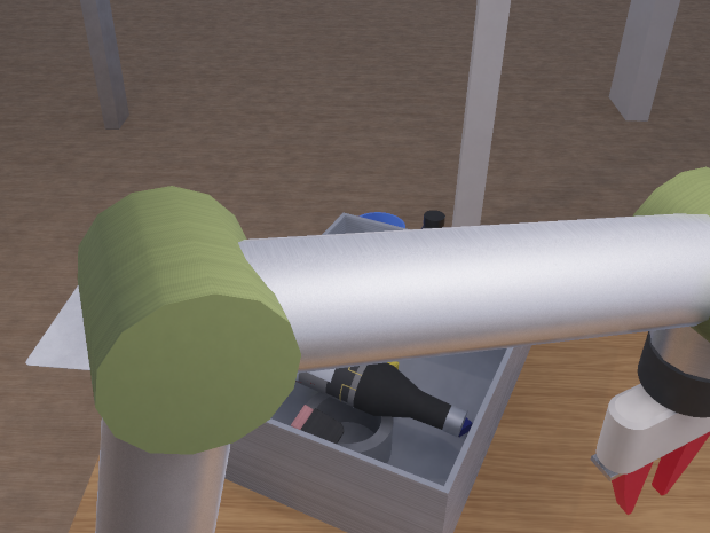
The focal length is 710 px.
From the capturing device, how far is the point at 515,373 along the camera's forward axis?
0.892 m

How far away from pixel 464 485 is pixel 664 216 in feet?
1.287

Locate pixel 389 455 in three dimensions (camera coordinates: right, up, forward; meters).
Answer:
(0.040, -0.215, 0.813)

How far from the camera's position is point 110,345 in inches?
11.02

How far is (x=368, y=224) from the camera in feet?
3.349

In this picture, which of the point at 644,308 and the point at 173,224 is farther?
the point at 644,308

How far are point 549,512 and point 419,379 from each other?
9.09 inches

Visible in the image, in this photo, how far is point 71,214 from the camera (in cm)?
244.8

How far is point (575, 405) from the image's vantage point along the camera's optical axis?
2.935 feet

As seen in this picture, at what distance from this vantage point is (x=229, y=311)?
0.291 m

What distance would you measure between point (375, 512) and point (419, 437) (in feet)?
0.523

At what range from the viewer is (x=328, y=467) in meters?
0.693

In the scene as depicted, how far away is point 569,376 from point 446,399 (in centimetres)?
17.3

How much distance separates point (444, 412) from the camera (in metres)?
0.763

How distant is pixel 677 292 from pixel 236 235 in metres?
0.244

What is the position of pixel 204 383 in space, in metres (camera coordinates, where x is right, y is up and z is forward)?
(-0.065, -0.051, 0.306)

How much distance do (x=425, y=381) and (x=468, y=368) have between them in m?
0.064

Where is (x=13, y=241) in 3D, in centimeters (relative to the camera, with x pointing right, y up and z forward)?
(-112.2, 8.3, 230.4)

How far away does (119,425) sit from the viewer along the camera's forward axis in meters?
0.301
